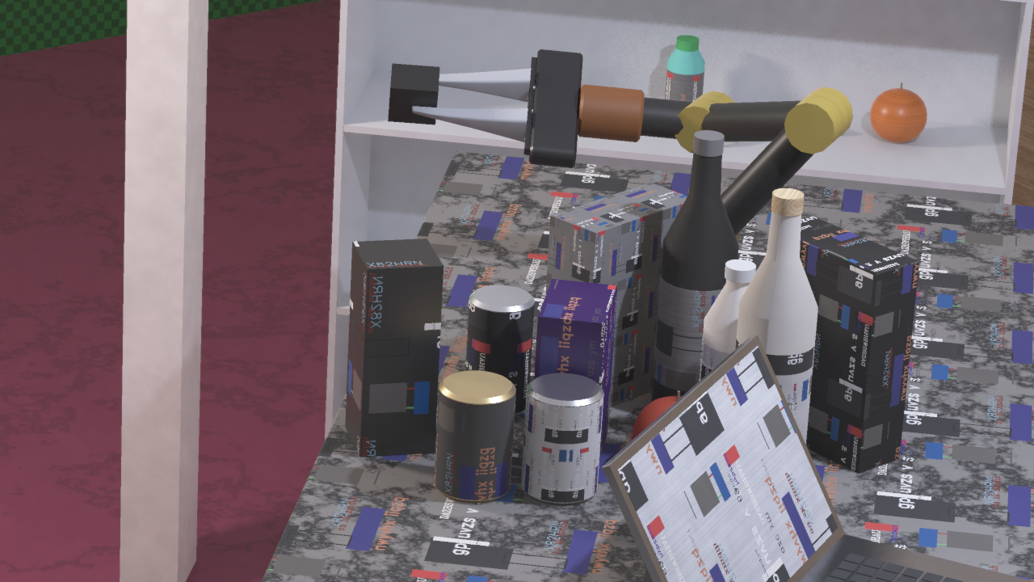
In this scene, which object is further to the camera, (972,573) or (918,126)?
(918,126)

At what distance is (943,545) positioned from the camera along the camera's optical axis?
3.48 meters

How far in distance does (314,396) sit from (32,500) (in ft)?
1.93

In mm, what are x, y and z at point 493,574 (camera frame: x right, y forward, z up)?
(-21, 3376, -261)

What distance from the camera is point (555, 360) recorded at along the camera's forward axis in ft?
11.64

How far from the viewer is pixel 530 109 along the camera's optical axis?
389.5cm

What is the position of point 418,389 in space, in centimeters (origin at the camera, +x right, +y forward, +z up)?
(-9.7, 358.4, -9.6)

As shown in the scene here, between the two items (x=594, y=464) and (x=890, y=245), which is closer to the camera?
(x=594, y=464)

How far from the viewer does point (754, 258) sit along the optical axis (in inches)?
163.37

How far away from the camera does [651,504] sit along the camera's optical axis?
3189 mm

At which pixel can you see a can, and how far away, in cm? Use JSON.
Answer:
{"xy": [474, 436], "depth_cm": 348.4}

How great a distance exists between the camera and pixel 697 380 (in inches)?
145.04

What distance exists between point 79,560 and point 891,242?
5.111 ft

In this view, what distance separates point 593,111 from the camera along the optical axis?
387.8 centimetres

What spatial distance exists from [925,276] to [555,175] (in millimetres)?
496

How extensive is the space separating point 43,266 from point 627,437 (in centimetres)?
279.3

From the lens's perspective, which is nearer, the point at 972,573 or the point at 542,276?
the point at 972,573

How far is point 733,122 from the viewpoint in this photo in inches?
150.57
